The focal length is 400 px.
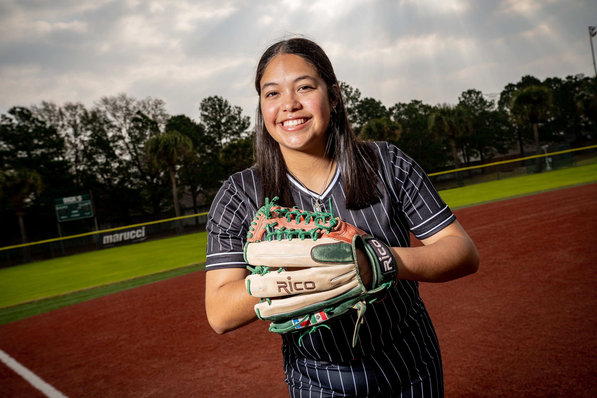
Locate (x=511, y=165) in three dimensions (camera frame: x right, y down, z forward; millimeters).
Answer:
(20415, -3250, 38062)

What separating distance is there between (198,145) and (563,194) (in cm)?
3579

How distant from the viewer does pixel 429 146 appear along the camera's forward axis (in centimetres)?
4572

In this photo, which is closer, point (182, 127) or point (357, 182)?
point (357, 182)

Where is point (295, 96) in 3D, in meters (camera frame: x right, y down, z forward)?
(-0.01, -0.38, 1.48)

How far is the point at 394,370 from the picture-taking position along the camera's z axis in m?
1.40

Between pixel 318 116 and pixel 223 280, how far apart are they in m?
0.68

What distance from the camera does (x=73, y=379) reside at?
4199 mm

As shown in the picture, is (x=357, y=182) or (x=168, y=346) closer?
(x=357, y=182)

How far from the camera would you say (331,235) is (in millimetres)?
1091

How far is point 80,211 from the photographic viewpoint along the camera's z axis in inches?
1029

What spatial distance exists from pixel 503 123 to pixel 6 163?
2214 inches

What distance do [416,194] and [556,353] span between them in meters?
2.86

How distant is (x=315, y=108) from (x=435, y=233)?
64 centimetres

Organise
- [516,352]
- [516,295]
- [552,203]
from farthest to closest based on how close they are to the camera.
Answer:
1. [552,203]
2. [516,295]
3. [516,352]

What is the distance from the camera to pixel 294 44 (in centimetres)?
156

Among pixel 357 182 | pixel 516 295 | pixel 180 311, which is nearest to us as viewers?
pixel 357 182

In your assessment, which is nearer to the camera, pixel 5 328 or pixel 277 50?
pixel 277 50

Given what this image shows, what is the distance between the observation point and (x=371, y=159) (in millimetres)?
1554

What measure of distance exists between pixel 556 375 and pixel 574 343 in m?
0.59

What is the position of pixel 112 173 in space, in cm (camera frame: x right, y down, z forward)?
(-1795, -243, 3828)

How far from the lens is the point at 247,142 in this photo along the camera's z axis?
115 ft

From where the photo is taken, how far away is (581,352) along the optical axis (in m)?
3.26
